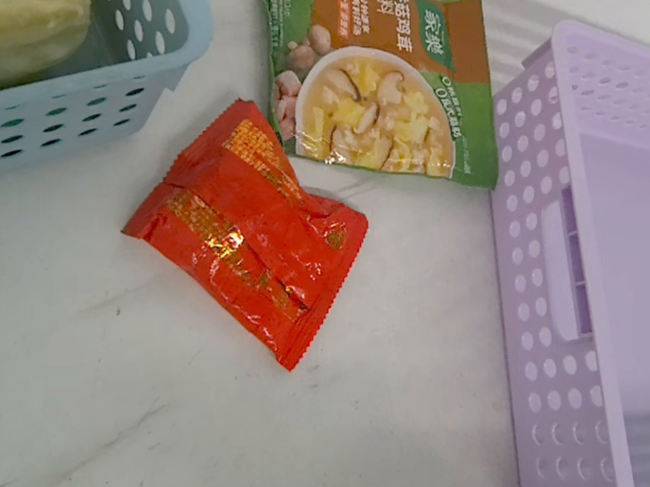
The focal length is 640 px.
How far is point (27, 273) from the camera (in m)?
0.26
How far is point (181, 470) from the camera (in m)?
0.27
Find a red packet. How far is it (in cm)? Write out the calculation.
Pixel: (266, 242)
Endpoints: (177, 158), (336, 293)
Size in pixels = sqrt((336 - 177)^2 + (293 - 158)^2) = 209 px
Actual size ≈ 9.8 cm
Distance = focal length * actual size / size in pixels = 640 * 9.8 / 209 = 30.0 cm
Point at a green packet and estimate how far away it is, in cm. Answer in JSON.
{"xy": [380, 61], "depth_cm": 36.9}
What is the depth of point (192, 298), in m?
0.29
